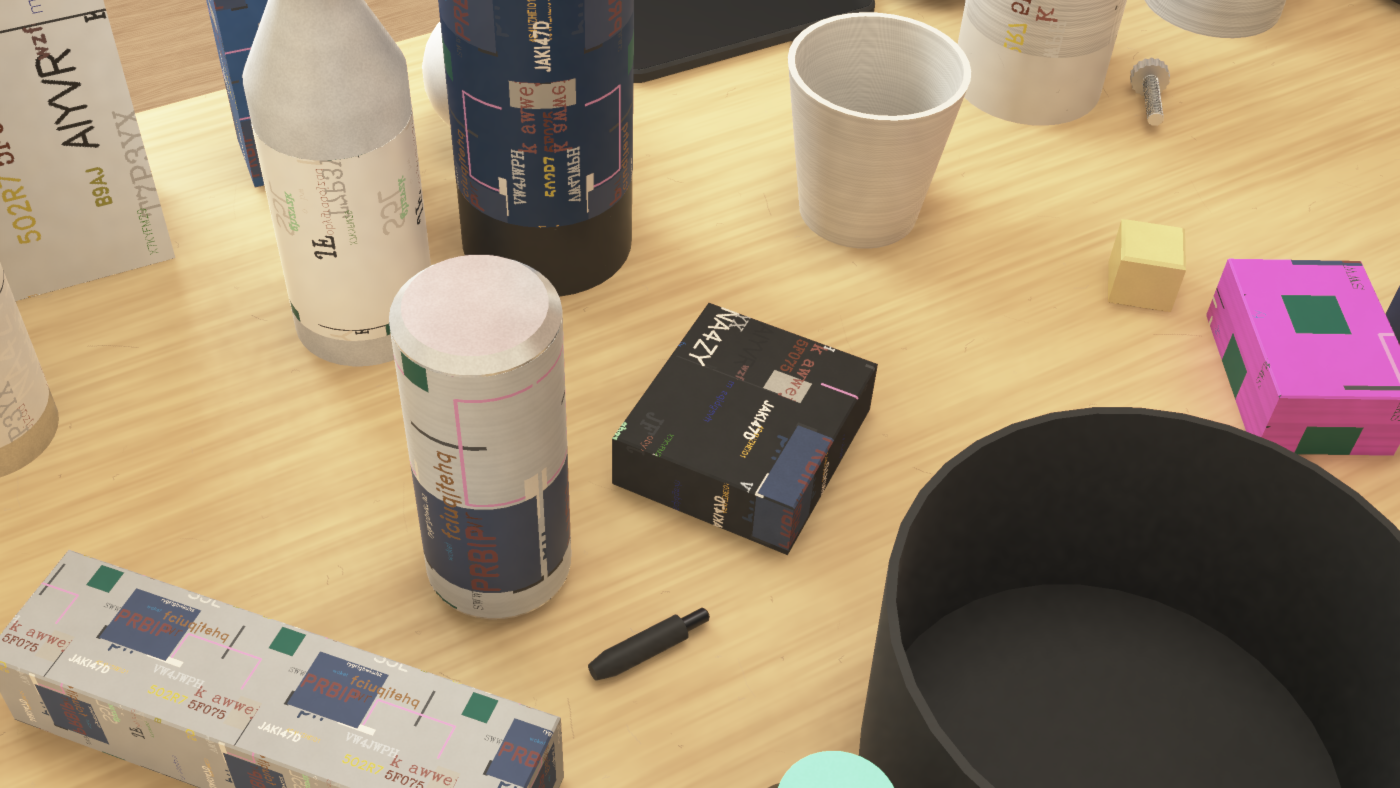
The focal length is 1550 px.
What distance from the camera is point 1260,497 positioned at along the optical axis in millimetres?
514

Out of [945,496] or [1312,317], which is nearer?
[945,496]

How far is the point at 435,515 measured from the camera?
518 mm

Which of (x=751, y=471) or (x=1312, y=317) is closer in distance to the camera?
(x=751, y=471)

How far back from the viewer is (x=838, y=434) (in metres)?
0.589

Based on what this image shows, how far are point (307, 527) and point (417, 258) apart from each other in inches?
4.58

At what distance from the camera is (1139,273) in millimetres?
667

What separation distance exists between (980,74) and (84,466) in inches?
17.76

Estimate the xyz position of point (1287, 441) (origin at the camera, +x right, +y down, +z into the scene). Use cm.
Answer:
(23.5, 1.9, 61.9)

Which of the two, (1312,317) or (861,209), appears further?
(861,209)

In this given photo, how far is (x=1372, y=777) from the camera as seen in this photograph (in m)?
0.497

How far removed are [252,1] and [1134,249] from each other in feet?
1.273

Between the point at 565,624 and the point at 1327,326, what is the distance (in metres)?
0.330

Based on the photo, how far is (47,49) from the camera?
0.587 meters

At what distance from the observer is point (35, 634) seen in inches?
19.66

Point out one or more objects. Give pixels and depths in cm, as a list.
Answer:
- plug (645,644): 54.1 cm

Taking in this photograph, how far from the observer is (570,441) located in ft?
2.021

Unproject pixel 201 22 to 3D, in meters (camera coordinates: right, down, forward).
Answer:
(-0.651, -0.485, 2.026)
